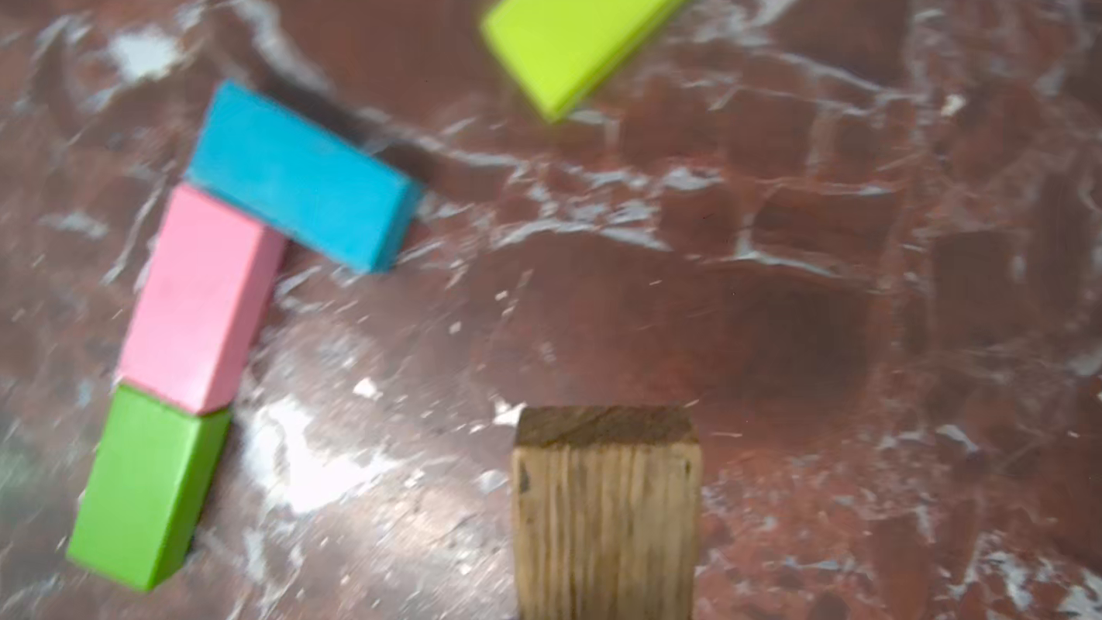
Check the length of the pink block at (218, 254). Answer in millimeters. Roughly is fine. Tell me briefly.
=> 60 mm.
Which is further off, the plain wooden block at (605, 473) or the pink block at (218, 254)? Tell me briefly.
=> Looks like the pink block.
